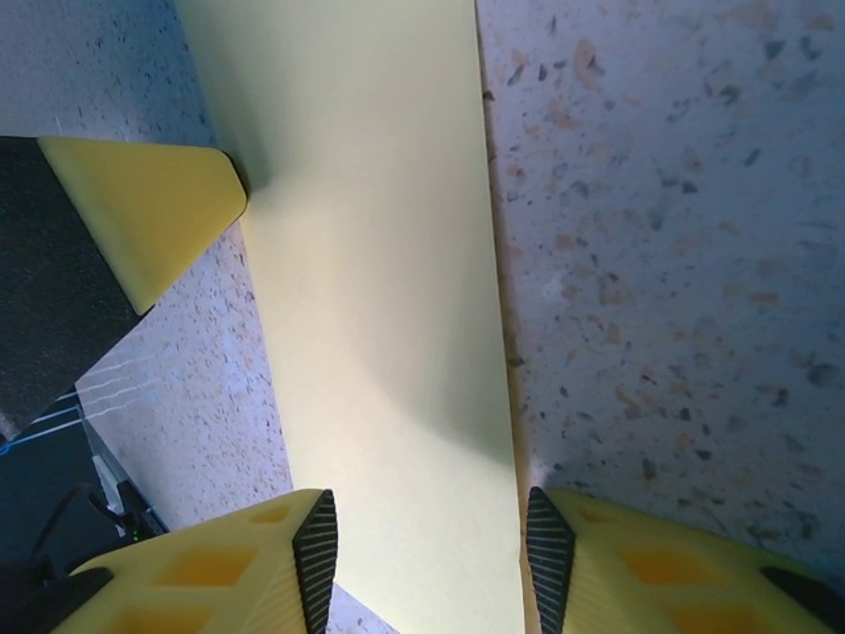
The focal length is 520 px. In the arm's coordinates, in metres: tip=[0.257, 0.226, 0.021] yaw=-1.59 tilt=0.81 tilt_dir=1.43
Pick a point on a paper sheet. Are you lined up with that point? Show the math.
Paper sheet: at (345, 105)
Where the gripper would land if it went straight down: (487, 476)
Gap right in the image ≈ -0.038 m
Gap up in the image ≈ 0.069 m
Image right, in the arm's axes = (cos(yaw), sin(yaw)) = (cos(-1.59), sin(-1.59)) = (-0.019, -1.000)
Image up, in the arm's axes = (-sin(yaw), cos(yaw)) = (1.000, -0.019)
Move = gap right × image right + gap up × image up = -0.038 × (-0.019, -1.000) + 0.069 × (1.000, -0.019) = (0.070, 0.037) m
Goal = tip + move = (0.257, 0.226) + (0.070, 0.037) = (0.327, 0.263) m
Length of the move = √(0.070² + 0.037²) = 0.079 m
Lined up (within 0.02 m)? 0.079 ≥ 0.02, so no
